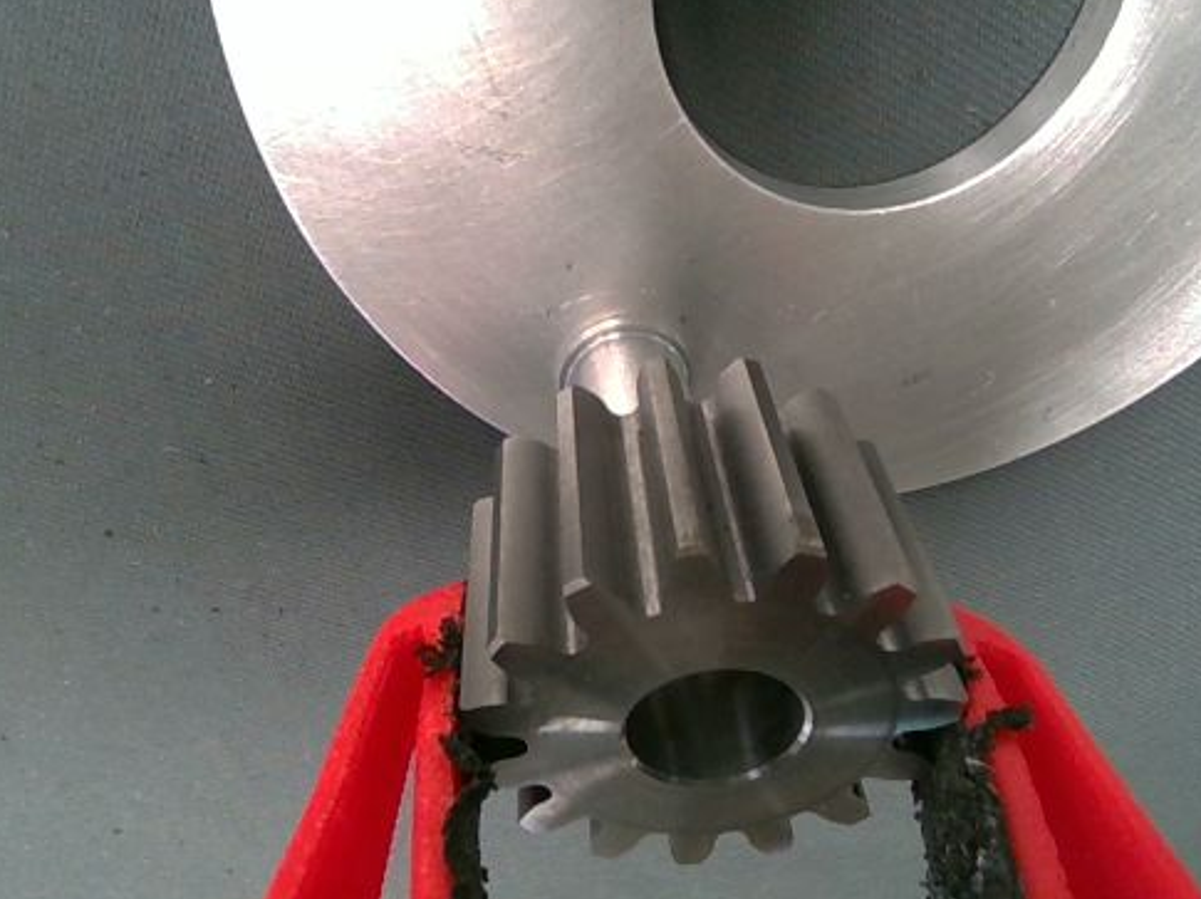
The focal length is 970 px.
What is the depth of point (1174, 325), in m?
0.125
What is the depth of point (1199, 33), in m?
0.106
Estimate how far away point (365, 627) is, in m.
0.148
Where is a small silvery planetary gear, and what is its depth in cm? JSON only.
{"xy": [709, 620], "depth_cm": 7.2}
